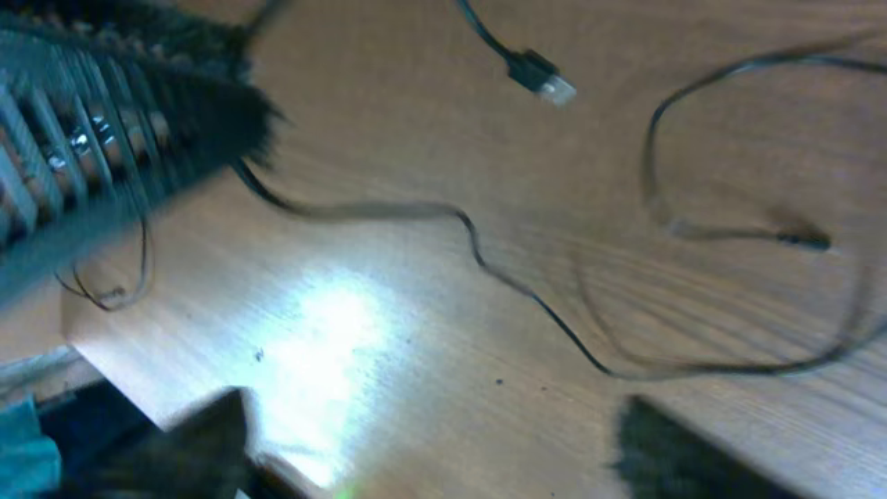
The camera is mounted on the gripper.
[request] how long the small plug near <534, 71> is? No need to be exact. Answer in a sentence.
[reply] The object referred to as the small plug near <534, 71> is roughly 2 inches long.
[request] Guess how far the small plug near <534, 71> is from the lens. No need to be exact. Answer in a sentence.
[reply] Along the camera's viewing axis, the small plug near <534, 71> is 11 inches out.
